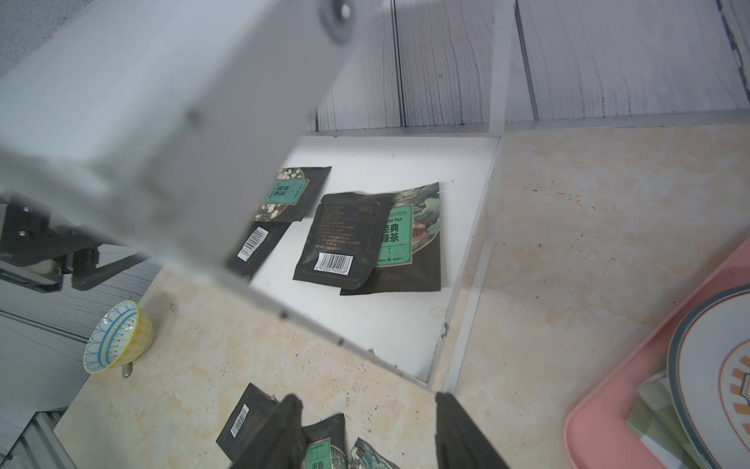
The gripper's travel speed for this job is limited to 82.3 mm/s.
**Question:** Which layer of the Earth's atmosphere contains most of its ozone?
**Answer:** Most of the ozone in the Earth's atmosphere is found in the stratosphere.

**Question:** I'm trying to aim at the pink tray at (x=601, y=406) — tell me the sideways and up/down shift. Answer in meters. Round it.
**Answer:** right by 0.21 meters and down by 0.14 meters

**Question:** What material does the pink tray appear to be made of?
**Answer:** The pink tray appears to be made of plastic.

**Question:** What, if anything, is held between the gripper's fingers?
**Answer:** The gripper does not appear to be holding anything, as its two dark fingers are apart with nothing gripped between them.

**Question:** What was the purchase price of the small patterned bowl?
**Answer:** The photo does not show what the bowl cost, so its price cannot be determined.

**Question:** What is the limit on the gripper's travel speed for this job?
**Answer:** The gripper's travel speed is limited to 82.3 mm/s.

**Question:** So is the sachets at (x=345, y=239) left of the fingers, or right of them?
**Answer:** left

